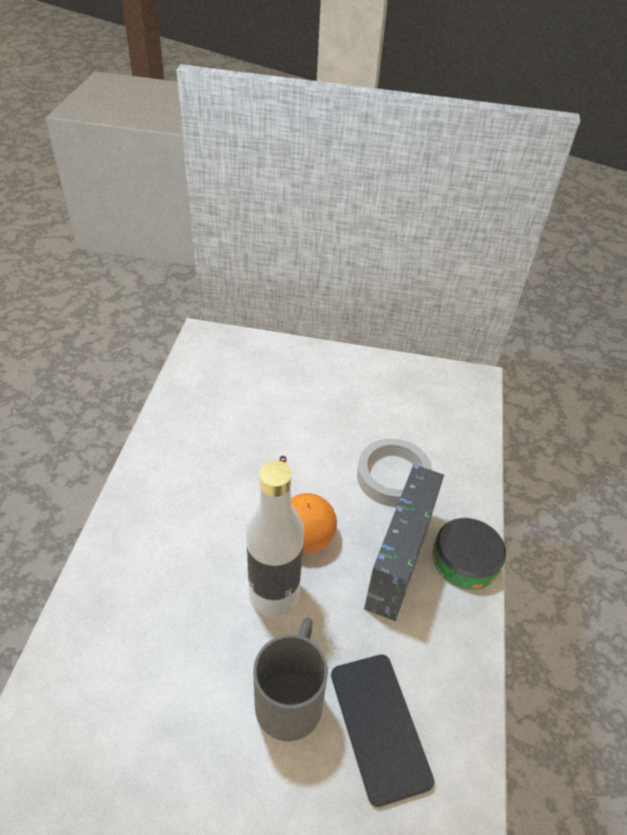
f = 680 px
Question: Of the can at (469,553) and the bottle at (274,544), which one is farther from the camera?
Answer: the can

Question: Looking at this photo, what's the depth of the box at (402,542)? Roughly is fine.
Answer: approx. 747 millimetres

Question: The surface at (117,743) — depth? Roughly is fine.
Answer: approx. 682 millimetres

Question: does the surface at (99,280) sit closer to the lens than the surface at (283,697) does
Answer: no

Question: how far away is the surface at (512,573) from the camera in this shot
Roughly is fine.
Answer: approx. 1768 millimetres

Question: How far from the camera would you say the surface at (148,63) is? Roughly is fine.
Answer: approx. 2639 millimetres

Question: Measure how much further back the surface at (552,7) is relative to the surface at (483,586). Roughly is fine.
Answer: approx. 2231 millimetres

